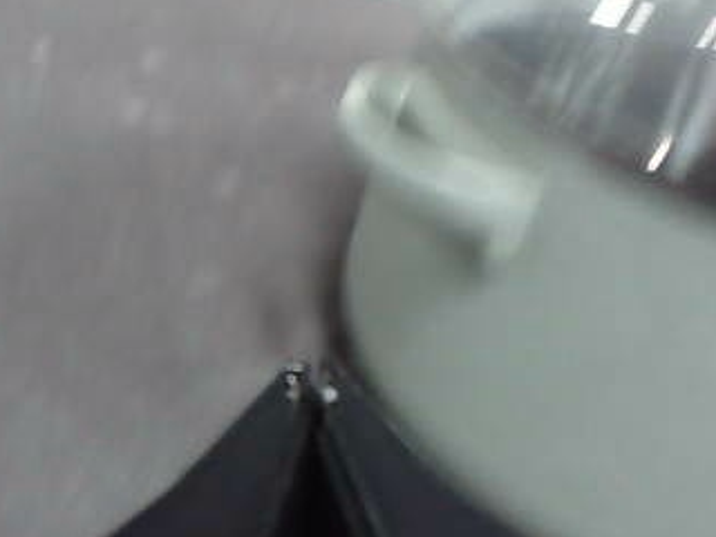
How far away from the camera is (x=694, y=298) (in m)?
0.253

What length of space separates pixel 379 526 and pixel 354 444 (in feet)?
0.059

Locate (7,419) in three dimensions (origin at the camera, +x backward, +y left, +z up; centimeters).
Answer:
(-32.7, 11.3, -4.8)

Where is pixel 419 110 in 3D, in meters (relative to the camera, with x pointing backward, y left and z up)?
(-0.308, -0.019, 0.048)

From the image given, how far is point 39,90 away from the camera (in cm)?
52.9

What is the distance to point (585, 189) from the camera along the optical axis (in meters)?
0.261

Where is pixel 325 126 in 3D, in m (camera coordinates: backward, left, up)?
(-0.569, 0.018, 0.080)

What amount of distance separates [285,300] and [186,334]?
4.8 centimetres

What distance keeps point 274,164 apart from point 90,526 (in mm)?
253

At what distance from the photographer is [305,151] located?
0.536 m

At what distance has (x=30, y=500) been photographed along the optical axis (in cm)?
30.3

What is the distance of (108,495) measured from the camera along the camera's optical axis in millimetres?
311

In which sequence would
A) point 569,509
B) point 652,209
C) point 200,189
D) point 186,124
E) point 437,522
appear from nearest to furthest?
point 437,522 → point 652,209 → point 569,509 → point 200,189 → point 186,124

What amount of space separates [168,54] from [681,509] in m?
0.428

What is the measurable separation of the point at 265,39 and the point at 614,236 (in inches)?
17.39

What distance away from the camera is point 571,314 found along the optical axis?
27.2 cm

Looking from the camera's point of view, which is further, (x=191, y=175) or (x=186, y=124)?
(x=186, y=124)

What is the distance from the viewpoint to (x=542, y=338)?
11.03 inches

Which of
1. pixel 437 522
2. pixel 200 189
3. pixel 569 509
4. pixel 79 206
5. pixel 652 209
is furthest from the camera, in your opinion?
pixel 200 189

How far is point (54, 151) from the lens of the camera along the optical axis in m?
0.479

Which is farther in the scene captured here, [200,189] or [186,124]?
[186,124]

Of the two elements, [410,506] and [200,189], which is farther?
[200,189]
